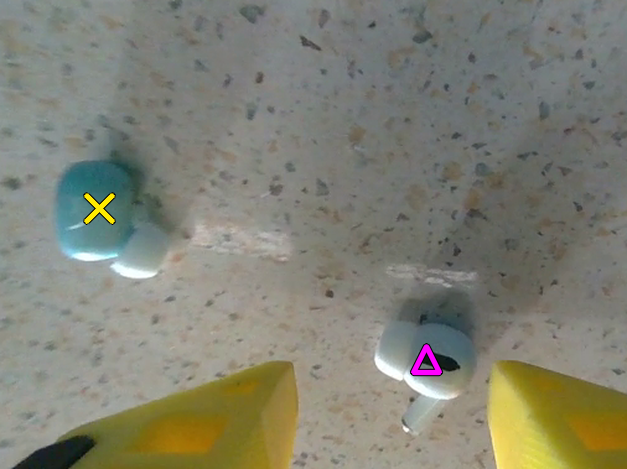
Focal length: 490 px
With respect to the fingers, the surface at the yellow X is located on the left.
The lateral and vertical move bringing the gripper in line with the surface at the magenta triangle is 0.7 centimetres to the right and 0.0 centimetres up.
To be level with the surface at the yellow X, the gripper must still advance 1.8 centimetres.
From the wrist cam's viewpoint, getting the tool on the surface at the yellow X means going up.
